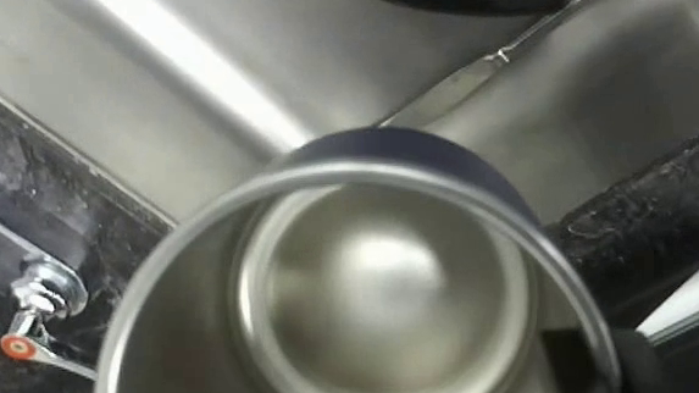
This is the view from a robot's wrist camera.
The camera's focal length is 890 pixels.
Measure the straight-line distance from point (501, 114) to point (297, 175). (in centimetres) My estimate is 45cm.
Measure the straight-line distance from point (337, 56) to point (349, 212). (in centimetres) My estimate is 39cm.
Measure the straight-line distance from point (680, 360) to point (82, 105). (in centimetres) My estimate is 37cm.
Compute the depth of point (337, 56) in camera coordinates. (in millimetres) Maybe 585mm.
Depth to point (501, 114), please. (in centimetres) That's 58cm.
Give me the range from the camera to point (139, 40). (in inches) Approximately 23in.
